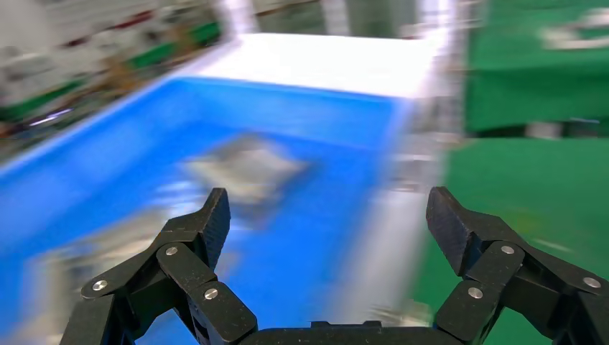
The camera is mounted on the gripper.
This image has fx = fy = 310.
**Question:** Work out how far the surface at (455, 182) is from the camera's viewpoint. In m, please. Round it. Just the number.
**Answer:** 0.79

